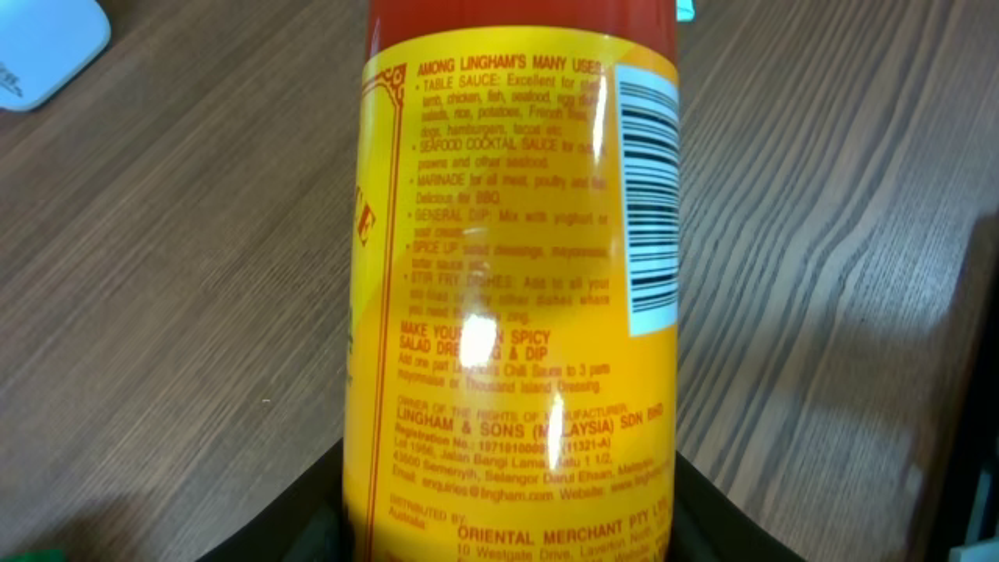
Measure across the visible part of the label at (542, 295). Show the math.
Real size ≈ 4.2 cm
Edges: (351, 291), (676, 299)
Size in pixels = √((676 − 351)² + (299 − 291)²) = 325 px
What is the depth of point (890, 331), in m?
0.313
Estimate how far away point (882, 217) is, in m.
0.340
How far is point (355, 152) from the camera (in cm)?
32.4
